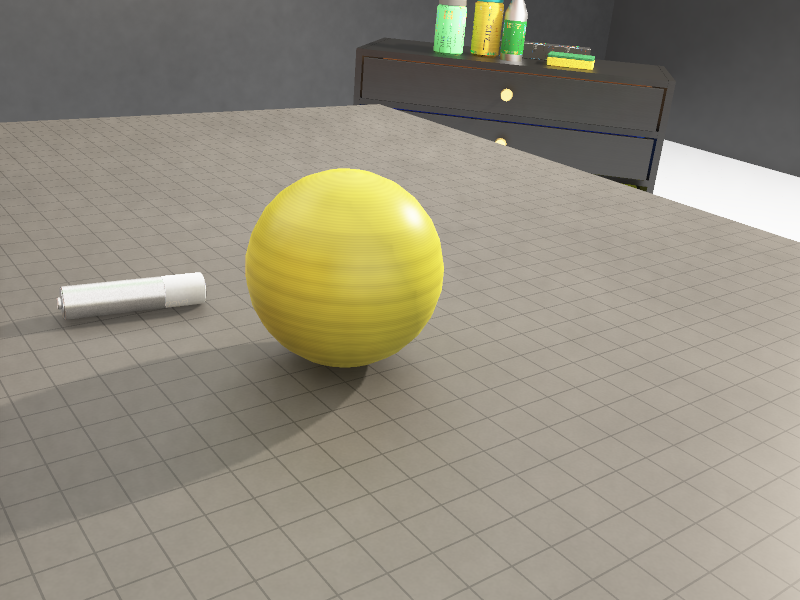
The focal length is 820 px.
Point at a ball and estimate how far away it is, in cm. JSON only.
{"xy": [344, 268], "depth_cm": 20.9}
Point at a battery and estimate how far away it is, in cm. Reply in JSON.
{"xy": [131, 295], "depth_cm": 26.0}
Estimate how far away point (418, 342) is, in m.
0.262
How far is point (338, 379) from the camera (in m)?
0.235
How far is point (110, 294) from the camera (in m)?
0.257
